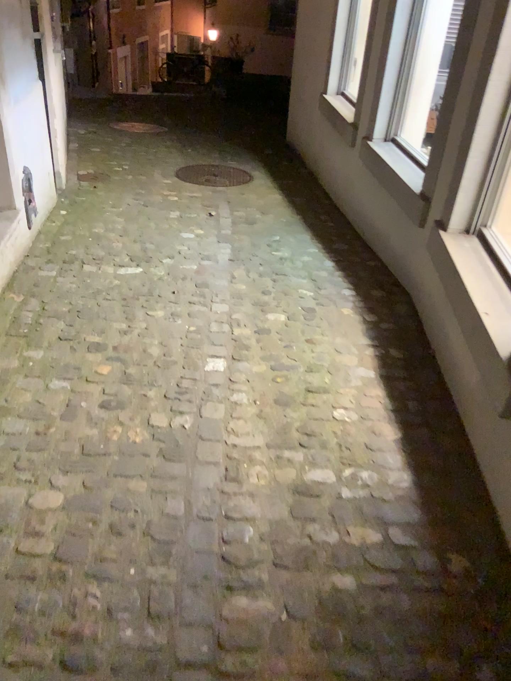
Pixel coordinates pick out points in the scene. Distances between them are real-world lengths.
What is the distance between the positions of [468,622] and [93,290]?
219cm

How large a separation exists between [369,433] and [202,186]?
327 centimetres

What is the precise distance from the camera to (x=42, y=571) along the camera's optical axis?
1394 millimetres

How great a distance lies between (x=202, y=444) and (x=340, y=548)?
0.58m

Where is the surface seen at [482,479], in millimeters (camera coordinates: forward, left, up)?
(1767, -712, -457)

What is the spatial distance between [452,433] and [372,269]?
60.6 inches

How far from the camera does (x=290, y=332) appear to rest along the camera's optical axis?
2557 mm

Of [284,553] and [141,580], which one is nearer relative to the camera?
[141,580]

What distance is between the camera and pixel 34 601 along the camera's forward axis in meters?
1.32

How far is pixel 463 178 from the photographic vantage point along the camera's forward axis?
229cm

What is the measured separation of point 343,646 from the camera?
4.15 feet

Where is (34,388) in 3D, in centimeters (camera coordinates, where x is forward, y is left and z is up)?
(206, 81, -20)

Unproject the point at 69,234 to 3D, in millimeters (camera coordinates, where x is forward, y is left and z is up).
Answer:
(3482, 1144, 612)

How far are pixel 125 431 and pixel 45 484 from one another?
1.05 ft

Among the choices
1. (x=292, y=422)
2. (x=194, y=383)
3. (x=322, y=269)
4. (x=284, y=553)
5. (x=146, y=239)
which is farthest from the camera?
(x=146, y=239)

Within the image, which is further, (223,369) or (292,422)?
(223,369)

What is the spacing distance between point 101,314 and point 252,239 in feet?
4.40

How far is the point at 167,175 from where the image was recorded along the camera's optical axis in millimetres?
4910

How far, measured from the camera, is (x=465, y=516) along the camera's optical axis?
1.62 meters

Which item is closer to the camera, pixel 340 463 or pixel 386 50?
pixel 340 463

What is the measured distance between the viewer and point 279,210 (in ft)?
14.0

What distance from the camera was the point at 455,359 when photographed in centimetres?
212

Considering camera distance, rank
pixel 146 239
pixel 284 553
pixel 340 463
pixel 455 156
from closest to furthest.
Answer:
pixel 284 553
pixel 340 463
pixel 455 156
pixel 146 239
